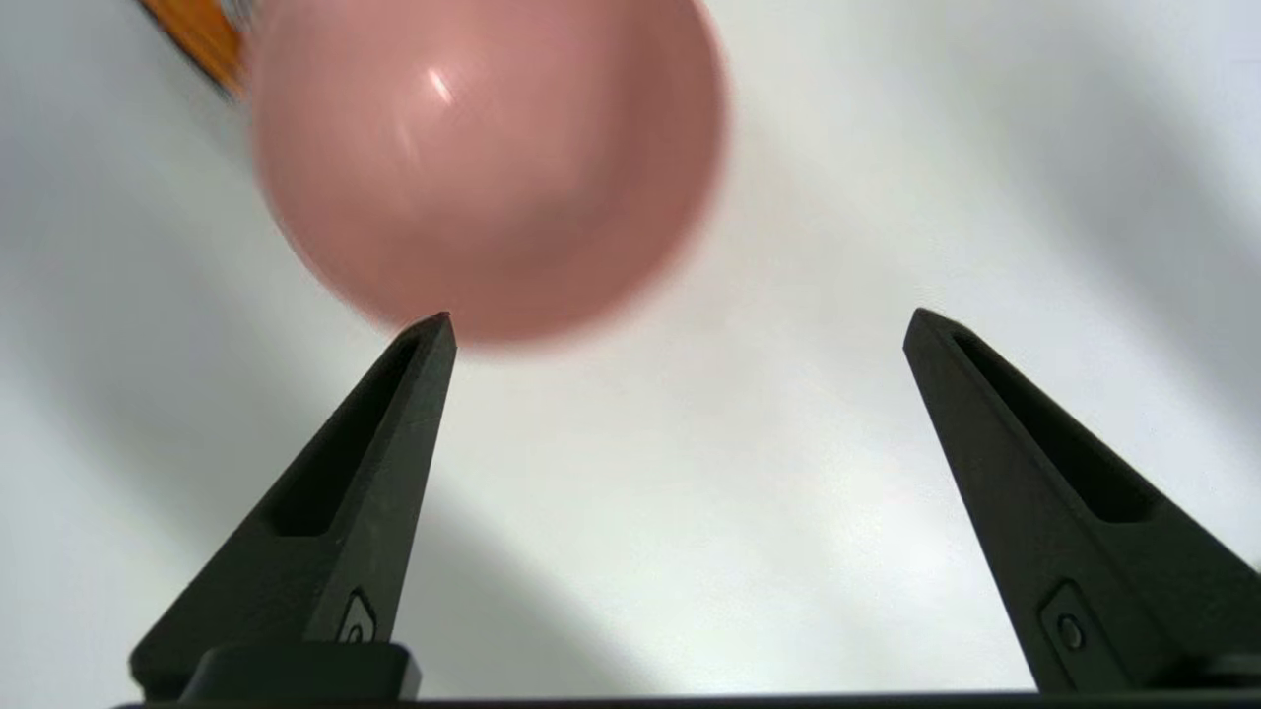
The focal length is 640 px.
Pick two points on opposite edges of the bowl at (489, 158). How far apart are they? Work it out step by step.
Real span ≈ 15.4 cm
Edges: (258, 173), (719, 173)
Span in pixels = 719 - 258 = 461 px
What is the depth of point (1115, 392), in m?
0.299
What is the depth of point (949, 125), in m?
0.286
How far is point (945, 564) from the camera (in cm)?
29.8
